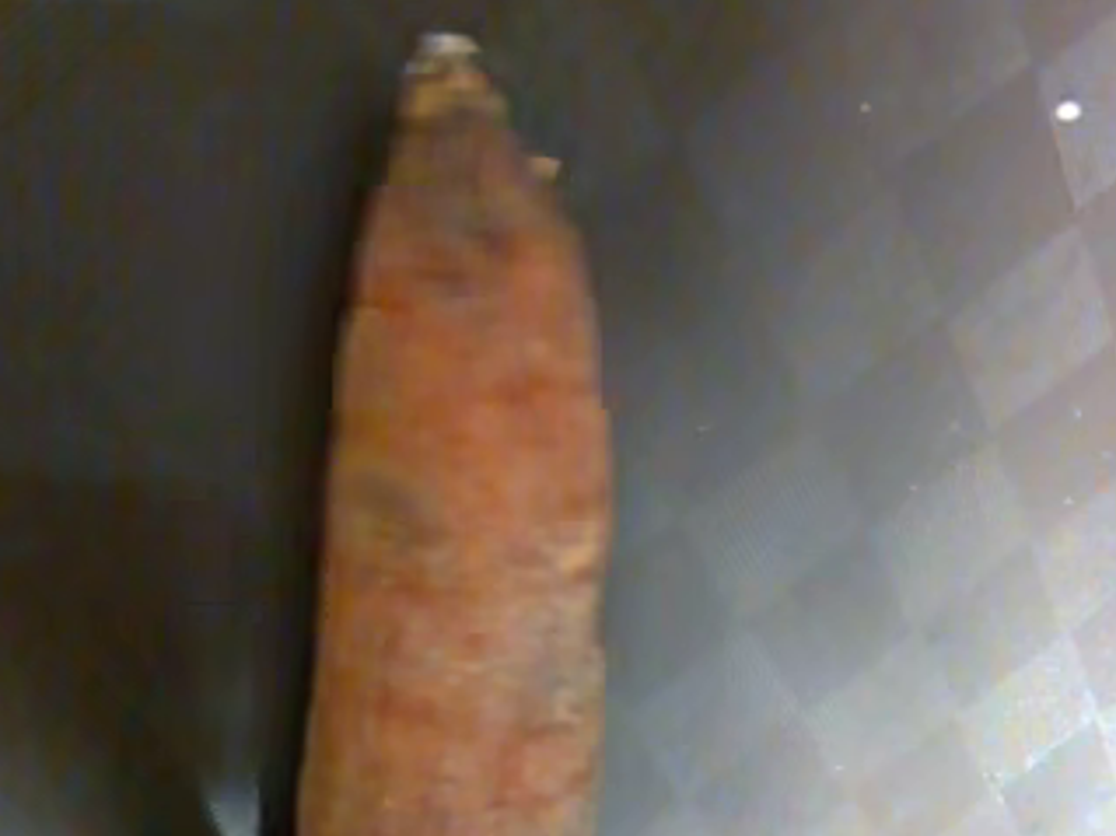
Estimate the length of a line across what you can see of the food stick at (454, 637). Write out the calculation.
True size ≈ 1.9 cm
Opposite edges: (318, 624), (603, 652)
Apparent size = √((603 - 318)² + (652 - 624)²) = 286 px
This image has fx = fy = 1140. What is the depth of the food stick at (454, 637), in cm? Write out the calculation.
Distance from the camera = focal length × true size / apparent size = 1140 × 1.9 / 286 = 7.6 cm
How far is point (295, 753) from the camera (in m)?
0.086
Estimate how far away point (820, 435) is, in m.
0.086
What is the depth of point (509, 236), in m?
0.067
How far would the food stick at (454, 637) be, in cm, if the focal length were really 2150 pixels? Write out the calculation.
Distance from the camera = focal length × true size / apparent size = 2150 × 1.9 / 286 = 14.3 cm
